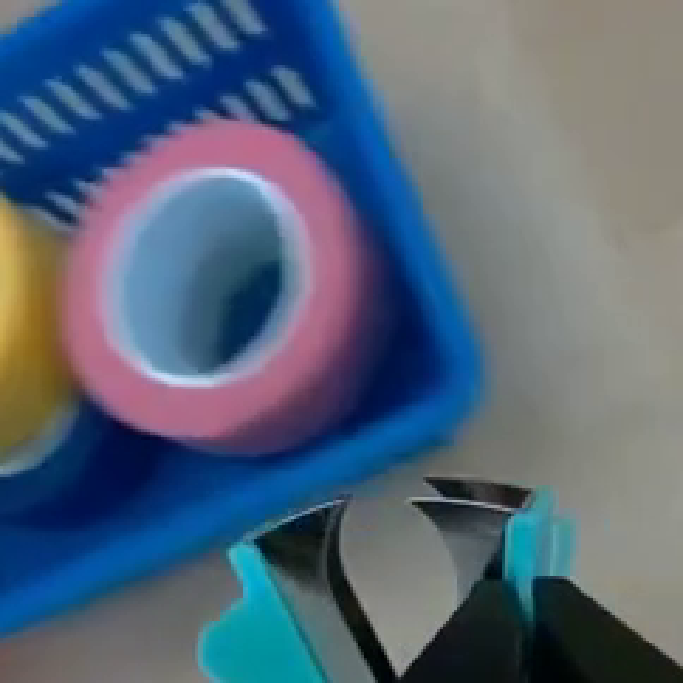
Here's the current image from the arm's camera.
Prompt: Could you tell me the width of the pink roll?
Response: Something like 6.3 centimetres.

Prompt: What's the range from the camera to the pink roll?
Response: It's roughly 17.9 centimetres from the lens.

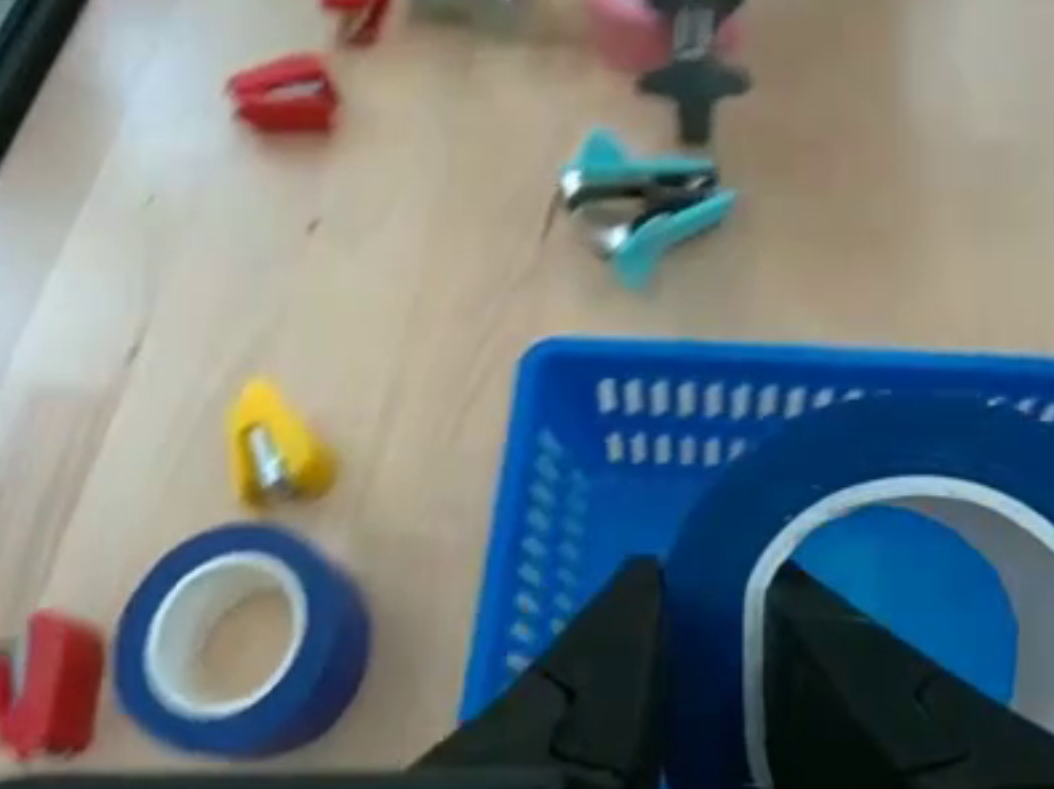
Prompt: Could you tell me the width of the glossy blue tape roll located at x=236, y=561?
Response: Something like 6.5 centimetres.

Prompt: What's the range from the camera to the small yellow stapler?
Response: It's roughly 25.7 centimetres from the lens.

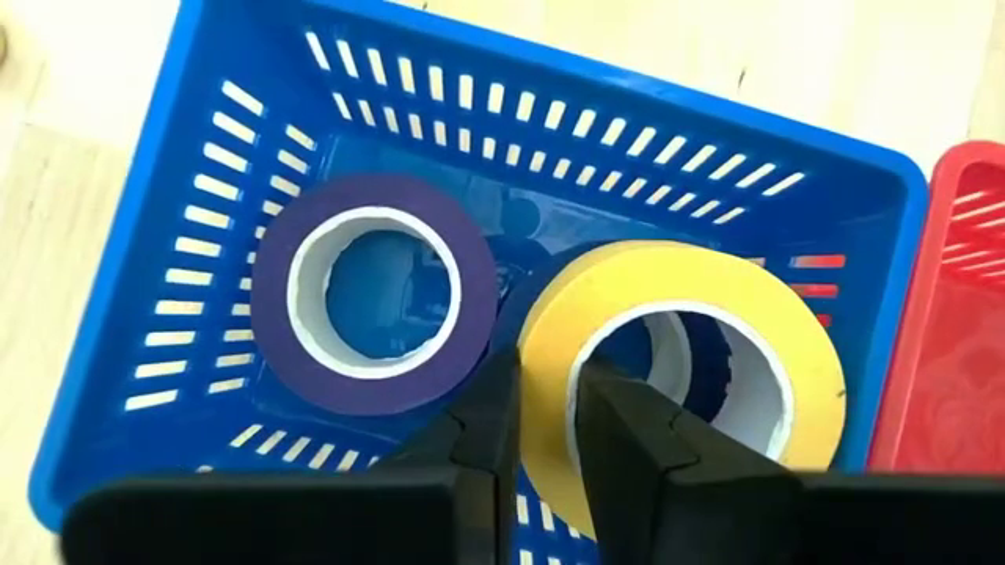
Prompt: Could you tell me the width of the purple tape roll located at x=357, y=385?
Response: Something like 6.0 centimetres.

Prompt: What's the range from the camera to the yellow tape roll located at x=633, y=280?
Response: It's roughly 9.3 centimetres from the lens.

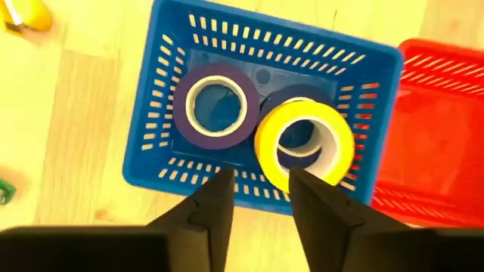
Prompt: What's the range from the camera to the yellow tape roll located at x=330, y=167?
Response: It's roughly 15.5 centimetres from the lens.

